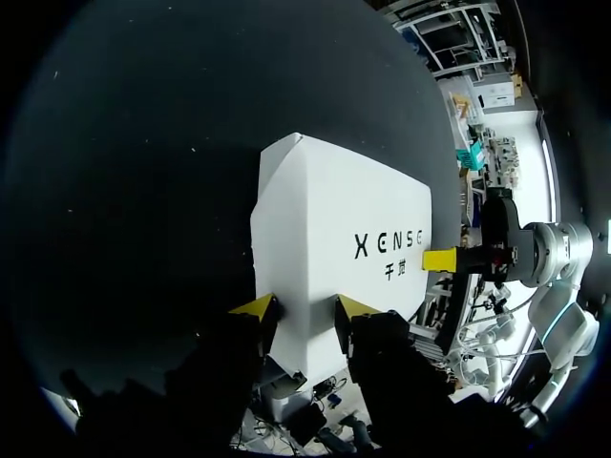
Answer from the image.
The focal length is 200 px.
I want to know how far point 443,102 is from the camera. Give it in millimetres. I'd say 508 mm.
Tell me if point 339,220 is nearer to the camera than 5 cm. no
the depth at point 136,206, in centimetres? The depth is 8.0 cm.
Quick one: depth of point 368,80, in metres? I'd estimate 0.204 m.
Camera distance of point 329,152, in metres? It's about 0.106 m away.
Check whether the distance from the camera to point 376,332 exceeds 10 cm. no
